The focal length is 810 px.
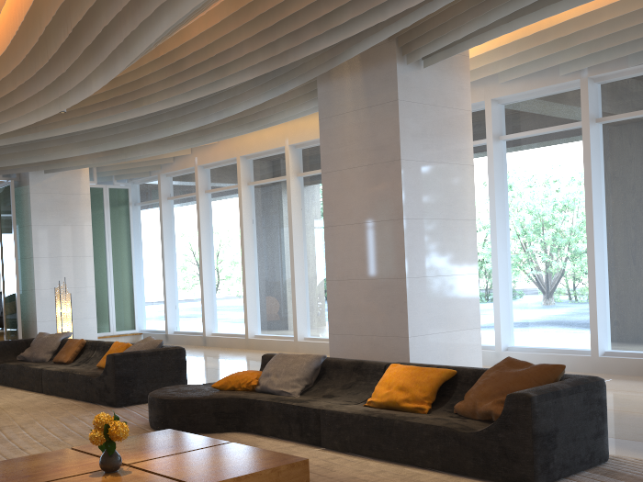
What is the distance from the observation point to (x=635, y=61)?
923cm

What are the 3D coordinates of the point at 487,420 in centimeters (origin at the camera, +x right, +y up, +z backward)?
(112, -122, -545)

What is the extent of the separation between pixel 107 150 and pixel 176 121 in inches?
80.0

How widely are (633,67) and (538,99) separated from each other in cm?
137

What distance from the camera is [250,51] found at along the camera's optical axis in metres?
8.55

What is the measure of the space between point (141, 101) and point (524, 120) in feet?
16.3

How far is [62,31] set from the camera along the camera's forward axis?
26.9ft

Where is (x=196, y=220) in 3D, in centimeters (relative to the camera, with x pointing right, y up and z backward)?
(-250, 40, -1629)

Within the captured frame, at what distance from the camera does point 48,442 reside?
6863 millimetres

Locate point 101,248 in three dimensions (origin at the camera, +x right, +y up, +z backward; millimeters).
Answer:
(-4645, -160, -17195)

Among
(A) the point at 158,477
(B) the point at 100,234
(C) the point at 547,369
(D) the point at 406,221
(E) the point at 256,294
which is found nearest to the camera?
(A) the point at 158,477

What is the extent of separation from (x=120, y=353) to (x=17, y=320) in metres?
8.02

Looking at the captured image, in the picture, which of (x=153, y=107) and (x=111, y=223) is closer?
(x=153, y=107)

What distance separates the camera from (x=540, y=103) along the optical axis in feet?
34.2

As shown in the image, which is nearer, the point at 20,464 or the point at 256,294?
the point at 20,464

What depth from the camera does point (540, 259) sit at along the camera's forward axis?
1043cm

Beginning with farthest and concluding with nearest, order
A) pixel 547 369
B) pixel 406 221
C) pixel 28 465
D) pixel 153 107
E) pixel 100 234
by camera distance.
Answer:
pixel 100 234 > pixel 153 107 > pixel 406 221 > pixel 547 369 > pixel 28 465

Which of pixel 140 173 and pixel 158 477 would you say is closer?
pixel 158 477

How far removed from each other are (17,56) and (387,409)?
6.05 meters

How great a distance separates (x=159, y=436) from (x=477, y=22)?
15.1 ft

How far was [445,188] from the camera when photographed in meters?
9.09

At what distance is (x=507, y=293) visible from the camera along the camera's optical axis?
10.8 metres

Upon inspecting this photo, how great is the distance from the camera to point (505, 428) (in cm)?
486
